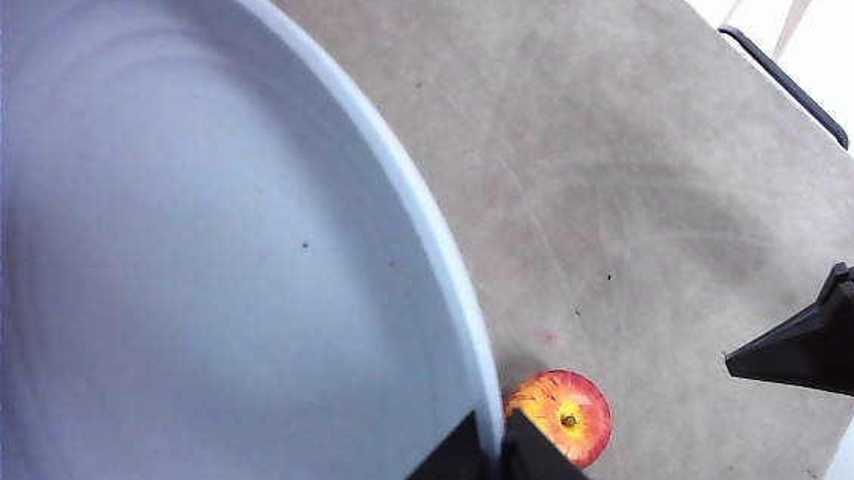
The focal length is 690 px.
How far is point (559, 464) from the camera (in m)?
0.10
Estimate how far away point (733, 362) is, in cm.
41.4
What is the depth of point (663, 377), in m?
0.59
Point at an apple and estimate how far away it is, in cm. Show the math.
Position in the image: (561, 402)
Edges: (523, 381), (608, 440)
Size in the image = sqrt((608 - 523)**2 + (440 - 381)**2) = 103 px
Physical size ~ 7.1 cm
Depth = focal length * physical size / size in the image = 690 * 7.1 / 103 = 47.6 cm
